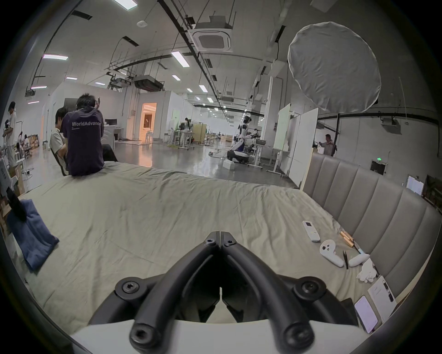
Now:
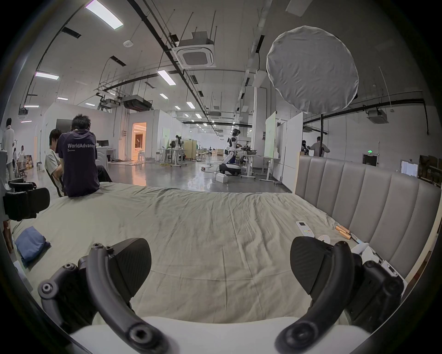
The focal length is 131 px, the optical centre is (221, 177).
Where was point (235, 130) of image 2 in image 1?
[246, 117]
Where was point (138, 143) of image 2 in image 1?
[146, 123]
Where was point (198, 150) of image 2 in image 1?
[207, 134]
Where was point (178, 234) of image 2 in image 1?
[182, 222]
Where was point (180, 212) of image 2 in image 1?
[185, 198]
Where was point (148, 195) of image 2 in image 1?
[153, 177]
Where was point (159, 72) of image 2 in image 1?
[173, 53]
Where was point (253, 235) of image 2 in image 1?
[259, 230]
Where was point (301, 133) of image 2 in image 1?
[314, 129]
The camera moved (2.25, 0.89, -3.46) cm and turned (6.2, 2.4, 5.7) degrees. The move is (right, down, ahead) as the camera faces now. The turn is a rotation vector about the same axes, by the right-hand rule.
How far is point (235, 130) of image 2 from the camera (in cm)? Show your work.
Match in image 1: (246, 117)
Lens distortion: small
With the camera's turn undone = (246, 117) rotated by (-6.2, -2.4, -5.7) degrees = (234, 132)
Shift in y = 132 - 130 = 2 px, too small to triangulate
Depth ≈ 410.2 cm
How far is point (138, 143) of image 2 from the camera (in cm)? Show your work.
Match in image 1: (146, 123)
Lens distortion: too large to triangulate
Depth ≈ 634.5 cm
